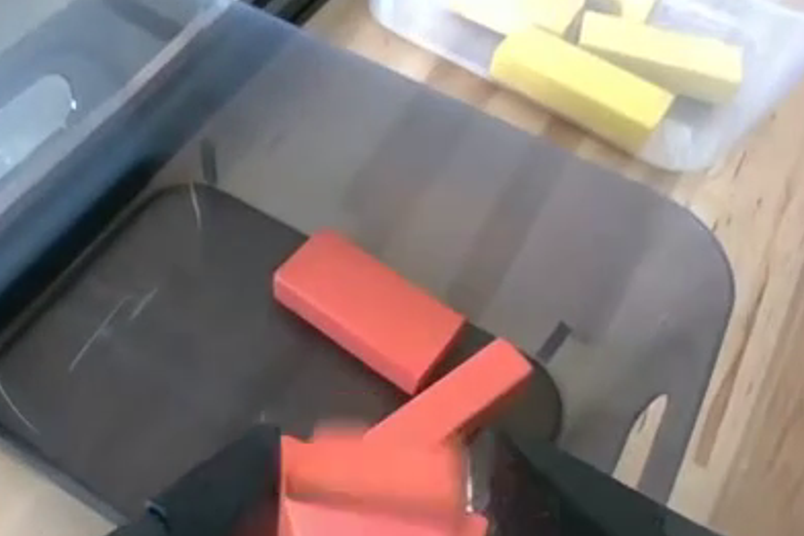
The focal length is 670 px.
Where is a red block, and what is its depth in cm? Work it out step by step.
Position in the image: (351, 296)
Edge pixels: (291, 257), (440, 358)
Size in the image = √((440 − 291)² + (358 − 257)²) = 180 px
Real size ≈ 6.2 cm
Depth = focal length × real size ÷ size in the image = 670 × 6.2 ÷ 180 = 23.1 cm
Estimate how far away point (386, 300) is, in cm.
22.5
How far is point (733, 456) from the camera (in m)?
0.221
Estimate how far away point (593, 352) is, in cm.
23.1
